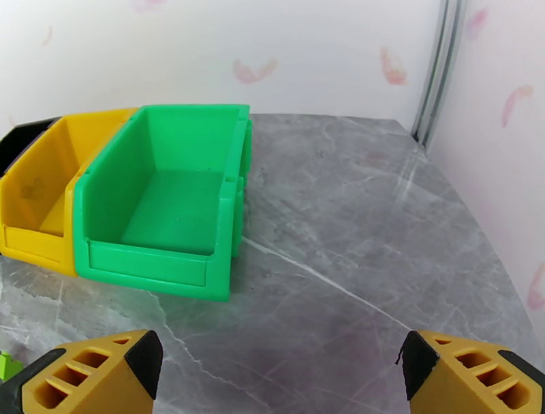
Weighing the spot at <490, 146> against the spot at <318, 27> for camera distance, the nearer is the spot at <490, 146>.
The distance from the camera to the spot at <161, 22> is 318 mm.
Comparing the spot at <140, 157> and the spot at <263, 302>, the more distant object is the spot at <140, 157>.
